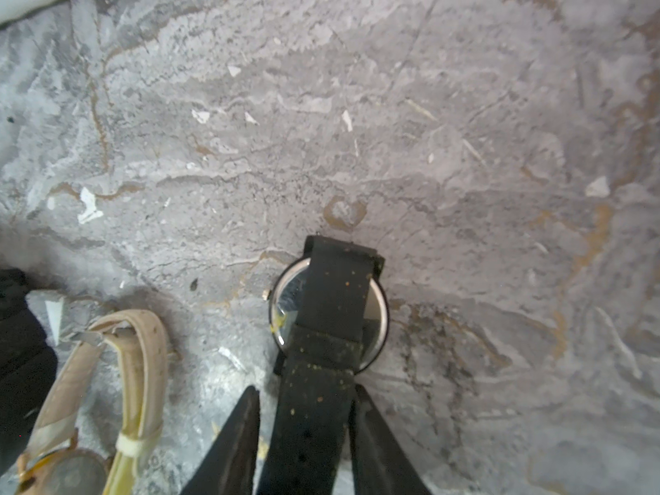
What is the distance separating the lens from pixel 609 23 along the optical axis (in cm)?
8.8

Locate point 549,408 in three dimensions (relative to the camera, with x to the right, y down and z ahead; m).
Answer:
(0.070, 0.048, 0.097)

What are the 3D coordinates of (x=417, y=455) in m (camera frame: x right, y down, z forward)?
(0.031, 0.069, 0.102)

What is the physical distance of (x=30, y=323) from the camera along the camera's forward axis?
99 millimetres

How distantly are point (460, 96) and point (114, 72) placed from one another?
0.13 metres

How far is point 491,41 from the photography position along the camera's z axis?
3.57 inches

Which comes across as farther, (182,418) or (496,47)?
(182,418)

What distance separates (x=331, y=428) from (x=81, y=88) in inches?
6.01

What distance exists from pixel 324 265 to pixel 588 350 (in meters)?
0.09

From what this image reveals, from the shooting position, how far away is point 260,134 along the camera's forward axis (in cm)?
10.0

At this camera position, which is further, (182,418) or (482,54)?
(182,418)

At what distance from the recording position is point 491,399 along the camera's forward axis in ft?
0.32

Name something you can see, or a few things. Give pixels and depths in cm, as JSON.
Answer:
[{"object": "round case", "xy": [288, 308], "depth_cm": 9.4}, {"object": "strap", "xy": [321, 420], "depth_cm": 8.0}, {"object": "cream watch", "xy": [132, 364], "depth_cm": 9.6}]

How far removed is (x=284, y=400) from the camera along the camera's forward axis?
8.0 centimetres

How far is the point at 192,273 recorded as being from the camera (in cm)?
10.6

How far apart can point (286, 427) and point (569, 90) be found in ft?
0.41

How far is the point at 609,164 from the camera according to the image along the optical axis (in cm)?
9.0
